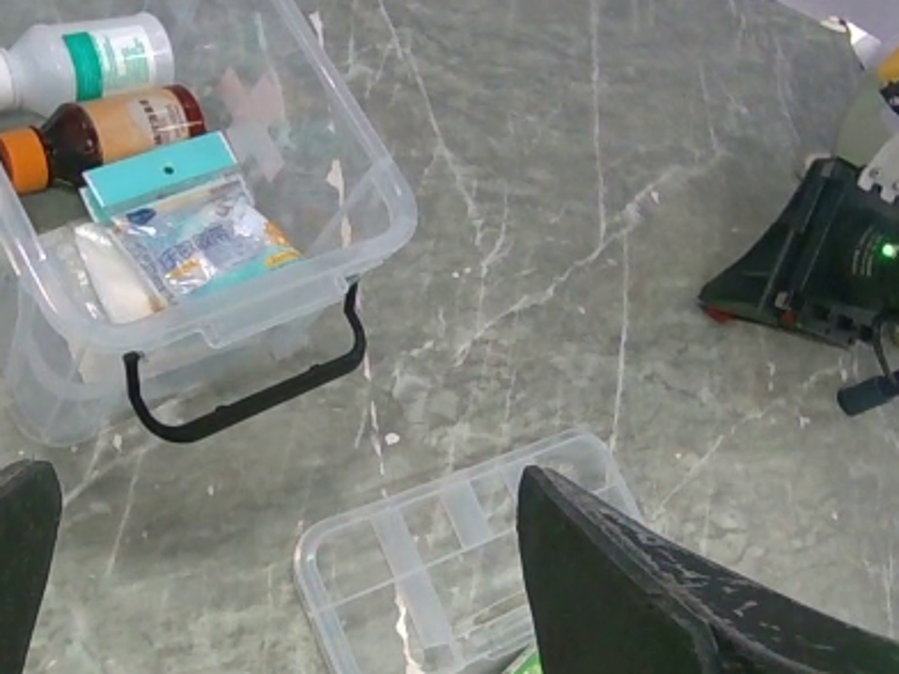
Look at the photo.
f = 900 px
- Is the brown bottle seen at (x=122, y=127)'s pixel x-coordinate less than half the image width?
- Yes
- Tapping the white bottle seen at (x=81, y=60) on its left edge sends it which way, toward the centre or away from the centre of the image?
- Toward the centre
- The white bottle seen at (x=81, y=60) never gets reached by a sideways scan starting at the image centre if the scan goes which way, right or left?
- Right
- Should a centred tool travel away from or towards the right side of the frame to grab the brown bottle seen at (x=122, y=127)?
- Away from
